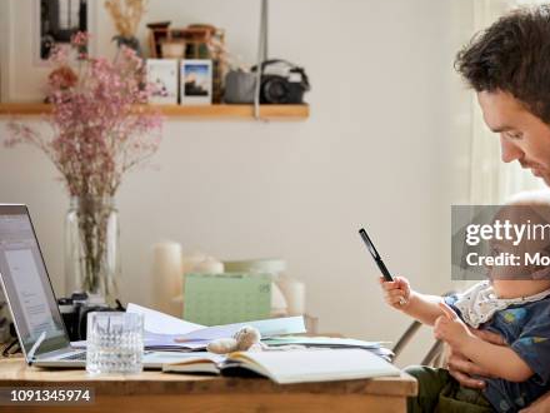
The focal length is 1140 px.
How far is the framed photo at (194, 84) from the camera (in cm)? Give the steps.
Edges: (196, 59), (196, 105)
Actual span ≈ 16.0 cm
Span in the image = 105 - 59 = 46 px
Distance = focal length · actual span / span in the image = 1140 · 16.0 / 46 = 396.5 cm
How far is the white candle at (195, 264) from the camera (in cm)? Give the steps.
Edges: (182, 260), (204, 260)
Actual span ≈ 7.0 cm
Span in the image = 204 - 182 = 22 px
Distance = focal length · actual span / span in the image = 1140 · 7.0 / 22 = 362.7 cm
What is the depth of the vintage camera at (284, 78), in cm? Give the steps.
Edges: (259, 84), (310, 84)
Actual span ≈ 18.1 cm
Span in the image = 310 - 259 = 51 px
Distance = focal length · actual span / span in the image = 1140 · 18.1 / 51 = 404.6 cm
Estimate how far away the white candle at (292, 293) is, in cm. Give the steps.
Edges: (291, 277), (291, 315)
Actual span ≈ 11.8 cm
Span in the image = 315 - 277 = 38 px
Distance = focal length · actual span / span in the image = 1140 · 11.8 / 38 = 354.0 cm
